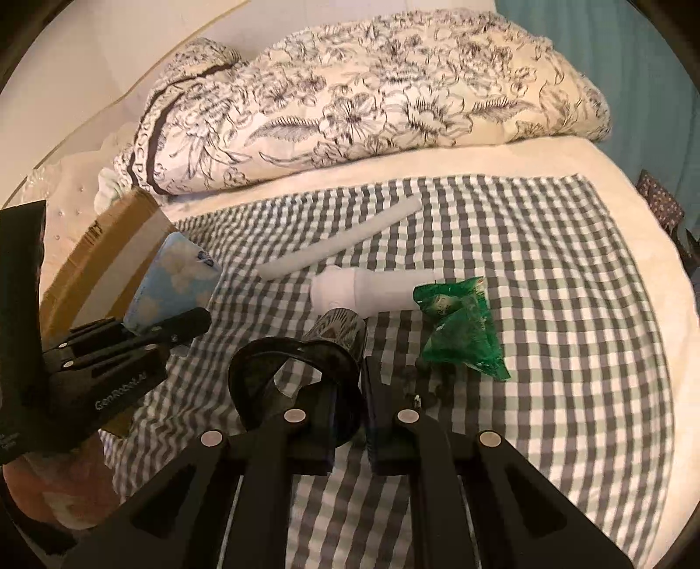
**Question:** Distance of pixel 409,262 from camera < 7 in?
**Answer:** No

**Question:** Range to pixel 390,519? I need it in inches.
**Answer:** 5.0 in

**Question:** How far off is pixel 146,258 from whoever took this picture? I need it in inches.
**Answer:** 10.0 in

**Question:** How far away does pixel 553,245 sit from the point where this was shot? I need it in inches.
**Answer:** 8.0 in

